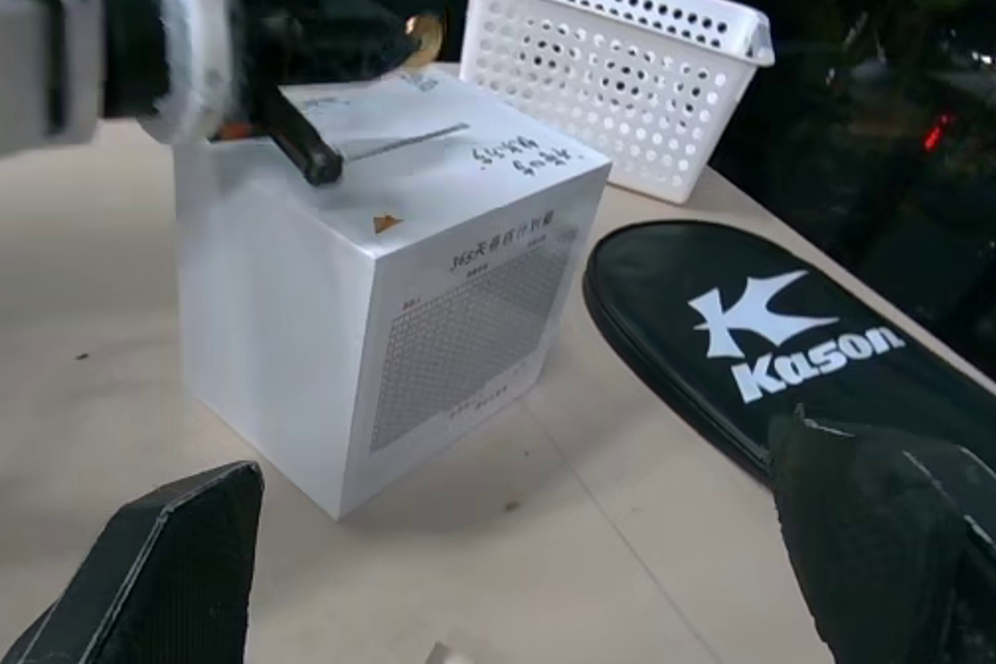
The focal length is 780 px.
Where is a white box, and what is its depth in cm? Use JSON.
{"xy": [388, 319], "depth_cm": 29.4}
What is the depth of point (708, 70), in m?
0.56
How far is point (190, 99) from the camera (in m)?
0.24
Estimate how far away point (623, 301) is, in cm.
50.5
